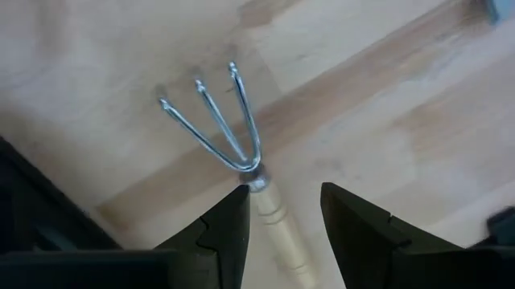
> Would a 1.7cm advance of the TCP along its approach vector fall short of the round wooden handle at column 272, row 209? True or false?
true
> Check whether the end effector's approach axis comes within 2cm of the round wooden handle. True or false?
false
